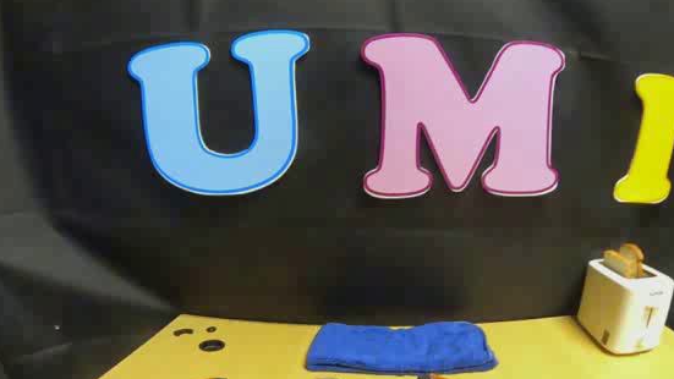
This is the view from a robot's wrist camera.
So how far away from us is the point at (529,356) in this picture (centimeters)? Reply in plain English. I'd say 56.3 cm.
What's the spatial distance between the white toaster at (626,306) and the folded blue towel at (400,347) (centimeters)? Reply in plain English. roughly 40.5 cm
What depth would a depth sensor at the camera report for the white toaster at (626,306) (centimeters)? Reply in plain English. That's 49.9 cm.
